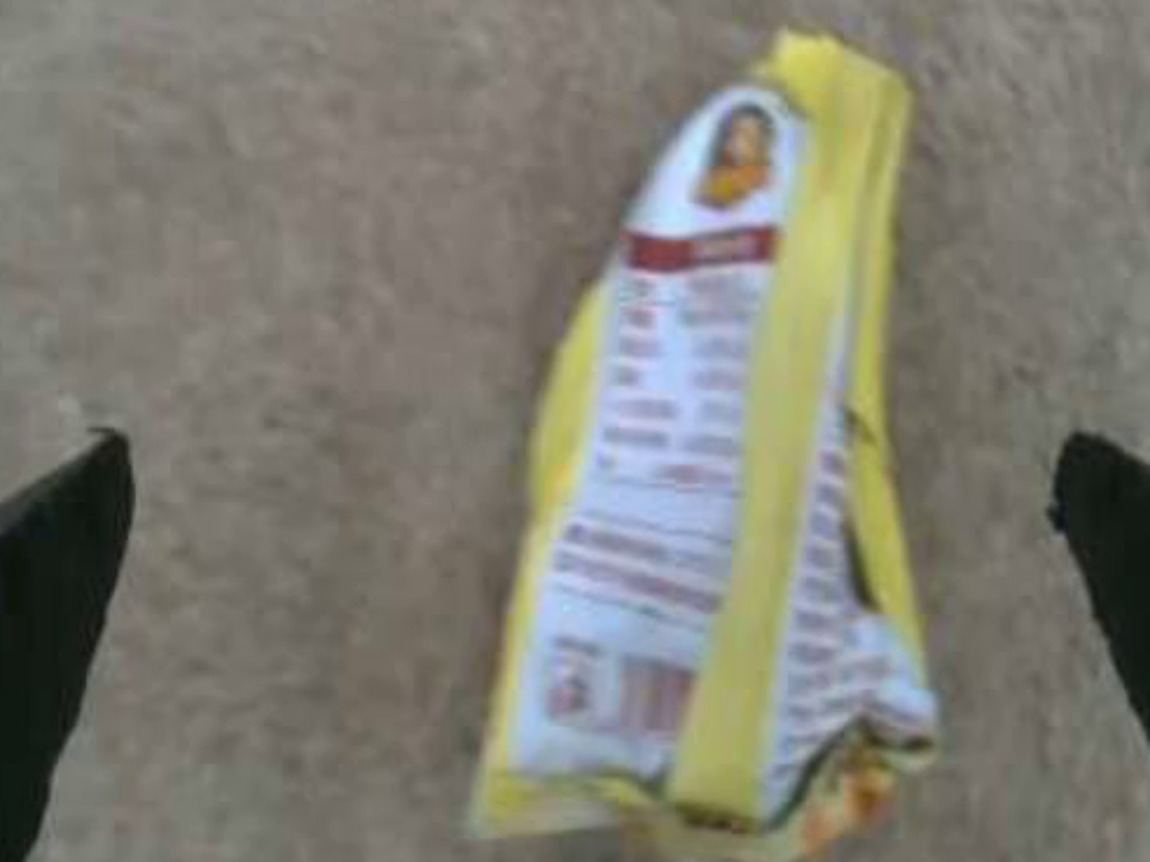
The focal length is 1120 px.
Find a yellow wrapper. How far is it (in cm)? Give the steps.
Location: (721, 505)
Opposite edges: (539, 418), (894, 479)
Apparent size = sqrt((894 - 539)**2 + (479 - 418)**2) = 360 px
Physical size ~ 5.3 cm
Distance from the camera = focal length * physical size / apparent size = 1120 * 5.3 / 360 = 16.5 cm
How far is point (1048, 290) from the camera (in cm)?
18.9
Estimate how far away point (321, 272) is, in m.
0.186
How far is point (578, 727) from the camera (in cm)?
15.9
